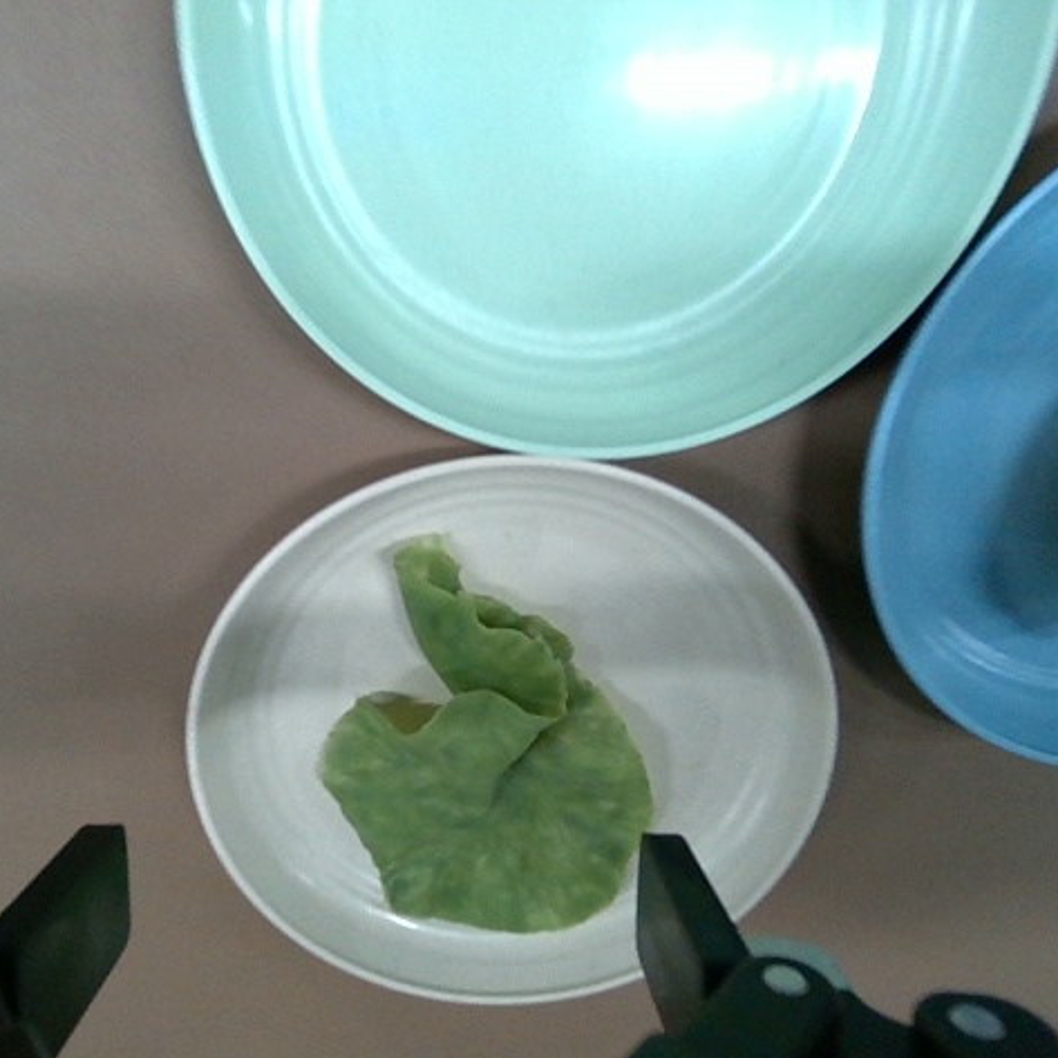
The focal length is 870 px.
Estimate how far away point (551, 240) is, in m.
0.227
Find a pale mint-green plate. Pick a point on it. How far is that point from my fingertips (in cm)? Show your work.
Where the fingertips would meet: at (384, 874), depth ≈ 16.4 cm
Pale mint-green plate: at (593, 229), depth ≈ 22.6 cm
Ahead = object depth - fingertip depth = 22.6 - 16.4 = 6.2 cm
Right of the fingertips ≈ 5.1 cm
Down from the fingertips ≈ -14.5 cm
Straight-line distance = √(ahead² + right² + down²) = √(6.2² + 5.1² + (-14.5)²) = 16.6 cm
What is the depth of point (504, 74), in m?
0.213
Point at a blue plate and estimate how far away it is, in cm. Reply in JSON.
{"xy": [1025, 359], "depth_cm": 23.7}
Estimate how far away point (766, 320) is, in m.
0.229
